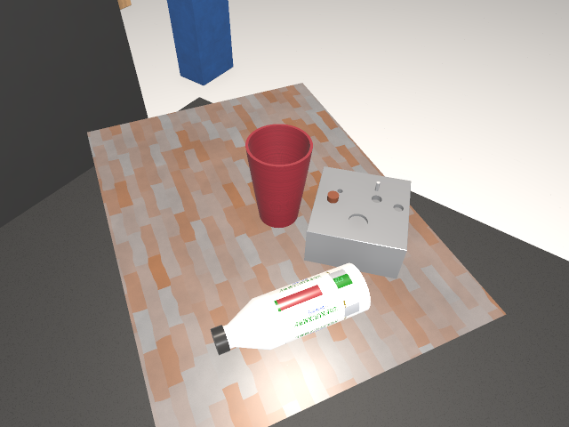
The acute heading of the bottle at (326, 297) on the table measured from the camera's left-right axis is 24 deg.
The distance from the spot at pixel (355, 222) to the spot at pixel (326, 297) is 12.1 centimeters.
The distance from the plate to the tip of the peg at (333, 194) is 0.9 centimeters.
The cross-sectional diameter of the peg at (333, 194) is 1.5 centimeters.
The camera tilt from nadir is 42 deg.
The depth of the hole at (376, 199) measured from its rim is 0.8 centimeters.
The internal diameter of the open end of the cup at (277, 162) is 7.9 centimeters.
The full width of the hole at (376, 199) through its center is 1.4 centimeters.
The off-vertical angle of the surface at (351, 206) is 90 deg.
